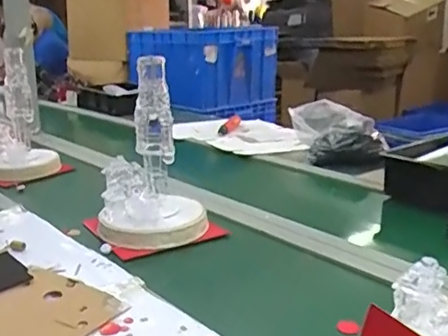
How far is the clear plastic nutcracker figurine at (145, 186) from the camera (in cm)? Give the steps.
Endpoints: (139, 57), (191, 243)
Real size ≈ 35.7 cm
Apparent size = √((191 - 139)² + (243 - 57)²) = 193 px
Focal length ≈ 570 px
Distance from the camera = focal length · real size / apparent size = 570 · 35.7 / 193 = 105.4 cm
